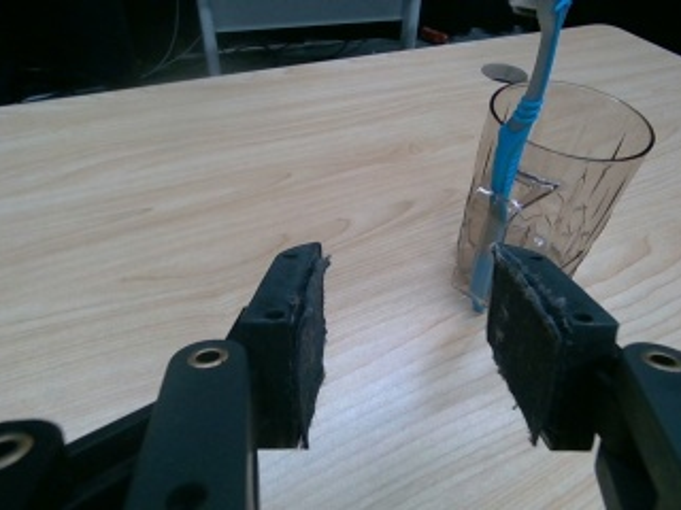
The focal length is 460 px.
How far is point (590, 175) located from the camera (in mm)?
195

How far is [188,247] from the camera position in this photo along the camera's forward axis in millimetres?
288

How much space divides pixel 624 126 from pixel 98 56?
1613 mm

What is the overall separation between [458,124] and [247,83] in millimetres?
200

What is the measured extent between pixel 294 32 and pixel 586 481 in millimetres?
2084

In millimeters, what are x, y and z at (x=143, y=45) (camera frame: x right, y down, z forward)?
(-722, -771, 1729)

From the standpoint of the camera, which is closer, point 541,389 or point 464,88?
point 541,389

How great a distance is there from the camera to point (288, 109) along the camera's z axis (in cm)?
40.9

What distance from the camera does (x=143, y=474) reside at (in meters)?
0.050

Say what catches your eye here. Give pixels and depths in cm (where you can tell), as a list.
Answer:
- glass (556,192)
- blue toothbrush (520,149): 18.0 cm

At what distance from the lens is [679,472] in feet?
0.156

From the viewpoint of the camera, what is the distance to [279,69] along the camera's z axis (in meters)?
0.464

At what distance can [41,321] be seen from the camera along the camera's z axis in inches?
9.68

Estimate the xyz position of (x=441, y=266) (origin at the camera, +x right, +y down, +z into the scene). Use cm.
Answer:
(6.3, 0.7, 28.3)

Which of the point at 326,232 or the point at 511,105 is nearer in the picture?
the point at 511,105

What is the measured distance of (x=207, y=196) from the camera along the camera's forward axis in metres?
0.322

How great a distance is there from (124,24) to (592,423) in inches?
62.25

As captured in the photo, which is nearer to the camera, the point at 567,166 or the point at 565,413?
the point at 565,413
